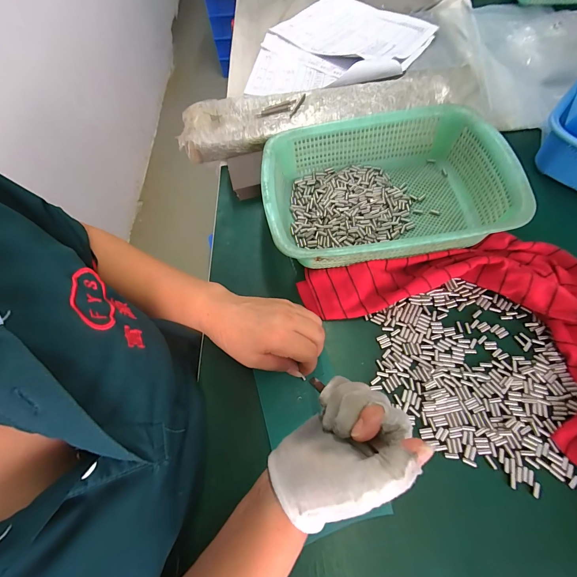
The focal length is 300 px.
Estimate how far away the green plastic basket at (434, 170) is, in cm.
40.2
